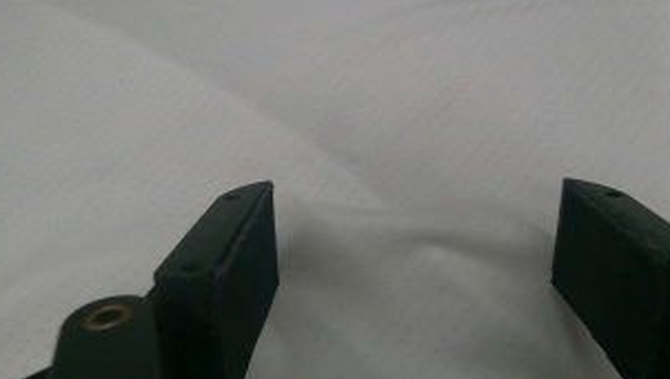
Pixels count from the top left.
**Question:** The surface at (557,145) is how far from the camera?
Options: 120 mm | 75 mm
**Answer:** 120 mm

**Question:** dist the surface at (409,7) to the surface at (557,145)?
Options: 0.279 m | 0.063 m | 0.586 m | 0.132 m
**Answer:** 0.063 m

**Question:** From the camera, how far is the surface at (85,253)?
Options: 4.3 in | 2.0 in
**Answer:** 4.3 in

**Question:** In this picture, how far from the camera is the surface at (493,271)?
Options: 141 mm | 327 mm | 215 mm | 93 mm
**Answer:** 93 mm

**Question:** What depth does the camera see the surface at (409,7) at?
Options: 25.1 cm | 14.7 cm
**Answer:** 14.7 cm

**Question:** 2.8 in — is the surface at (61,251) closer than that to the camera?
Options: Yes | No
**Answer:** No

